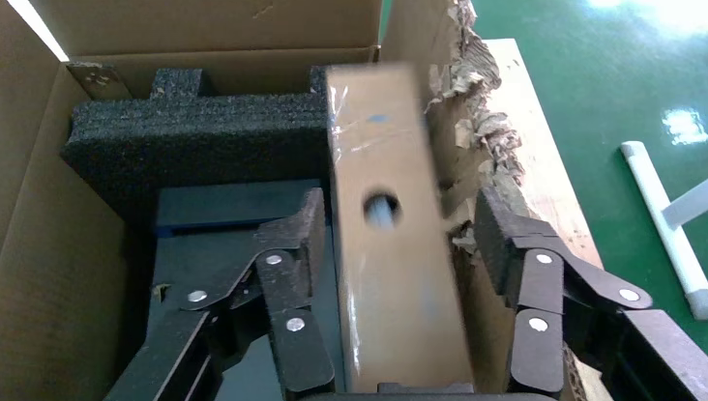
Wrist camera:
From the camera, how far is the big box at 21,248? roughly 0.306 metres
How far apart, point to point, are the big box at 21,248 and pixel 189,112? roughly 0.155 metres
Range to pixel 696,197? roughly 1.131 metres
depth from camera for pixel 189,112 roughly 0.365 metres
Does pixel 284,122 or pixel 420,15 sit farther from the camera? pixel 284,122
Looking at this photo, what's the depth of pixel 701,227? roughly 1.279 metres
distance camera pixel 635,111 roughly 1.502 metres
